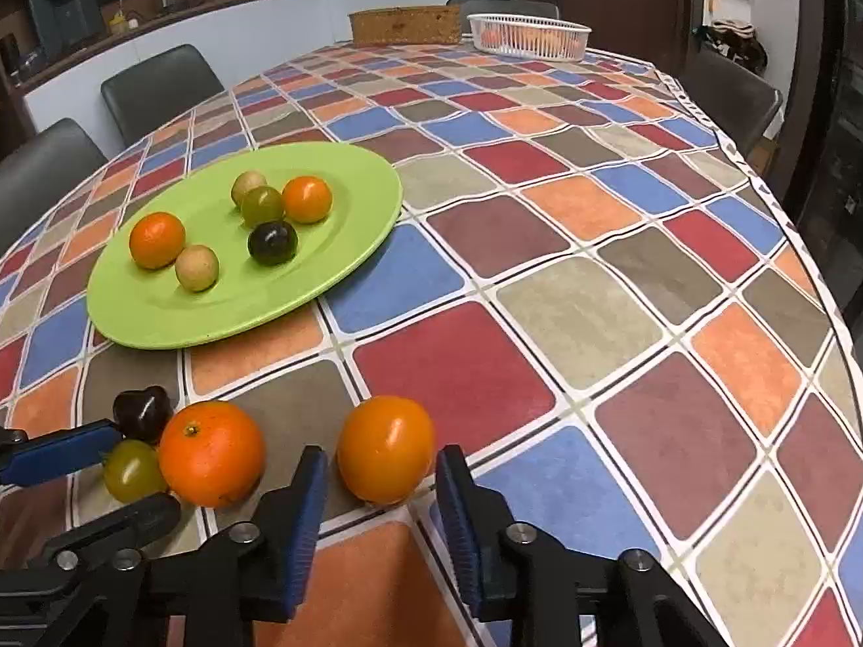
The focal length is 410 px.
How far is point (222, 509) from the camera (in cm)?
13.9
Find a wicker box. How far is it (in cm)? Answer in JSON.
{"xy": [405, 27], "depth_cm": 72.0}
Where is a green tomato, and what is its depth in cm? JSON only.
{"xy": [133, 470], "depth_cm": 13.0}
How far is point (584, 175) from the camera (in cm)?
26.8
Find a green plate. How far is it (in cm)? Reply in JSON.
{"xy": [140, 316], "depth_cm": 19.5}
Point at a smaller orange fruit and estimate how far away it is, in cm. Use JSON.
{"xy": [386, 449], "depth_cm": 12.3}
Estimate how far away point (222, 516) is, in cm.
13.8
